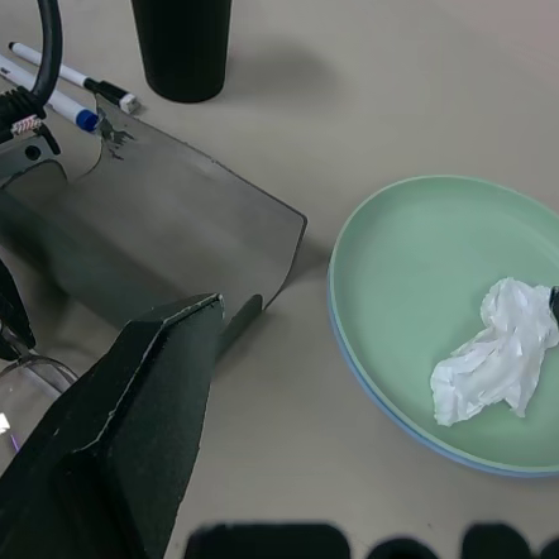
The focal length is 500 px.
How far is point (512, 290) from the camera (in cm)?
30.5
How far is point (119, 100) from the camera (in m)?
0.345
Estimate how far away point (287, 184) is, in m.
0.344
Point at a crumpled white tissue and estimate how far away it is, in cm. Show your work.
Position in the image: (495, 357)
Endpoints: (467, 342), (539, 377)
Span in the image = √((539 − 467)² + (377 − 342)²) = 80 px
Actual span ≈ 4.4 cm
Depth = focal length × actual span / span in the image = 500 × 4.4 / 80 = 27.5 cm
